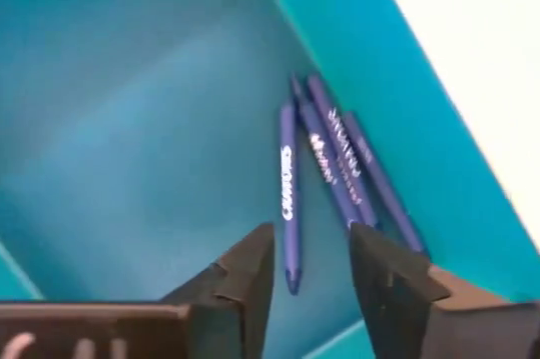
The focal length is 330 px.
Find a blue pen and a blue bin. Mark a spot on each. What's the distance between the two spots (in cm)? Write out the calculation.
Blue pen: pixel (289, 112), depth ~ 14.8 cm
Blue bin: pixel (126, 90), depth ~ 14.5 cm
Gap across the image ~ 7.4 cm
Depth gap = 14.8 - 14.5 = 0.3 cm
Total distance = sqrt(gap across the image**2 + depth gap**2) = sqrt(7.4**2 + 0.3**2) = 7.4 cm
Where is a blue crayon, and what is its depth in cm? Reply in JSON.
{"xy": [347, 157], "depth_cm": 14.7}
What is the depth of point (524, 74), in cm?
15.8
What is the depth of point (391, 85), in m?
0.11
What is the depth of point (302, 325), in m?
0.16
